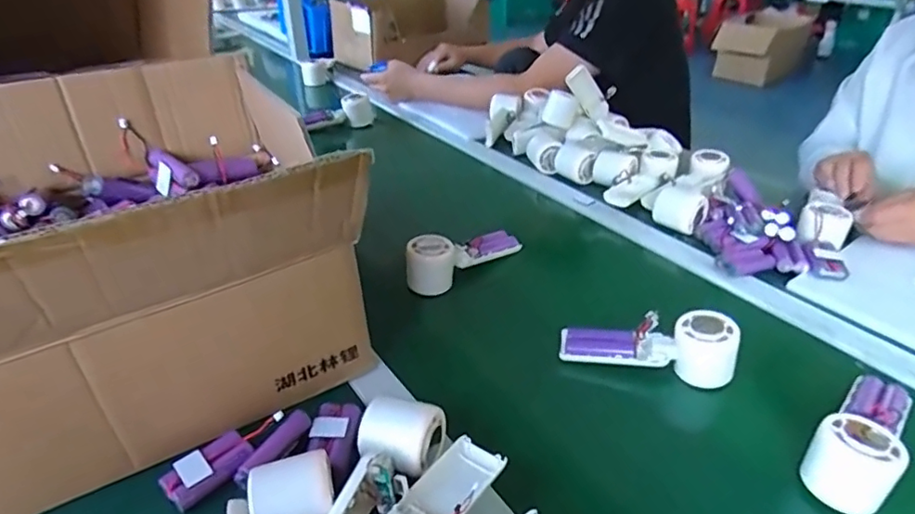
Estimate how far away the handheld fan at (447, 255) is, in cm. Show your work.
Edges: (405, 252), (523, 246)
Actual size ≈ 14.9 cm
Apparent size = √((523 - 405)² + (252 - 246)²) = 118 px
Focal length ≈ 560 px
Distance = focal length · actual size / apparent size = 560 · 14.9 / 118 = 70.7 cm
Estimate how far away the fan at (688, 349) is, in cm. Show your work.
Edges: (562, 329), (736, 363)
Actual size ≈ 17.9 cm
Apparent size = √((736 - 562)² + (363 - 329)²) = 177 px
Distance = focal length · actual size / apparent size = 560 · 17.9 / 177 = 56.6 cm
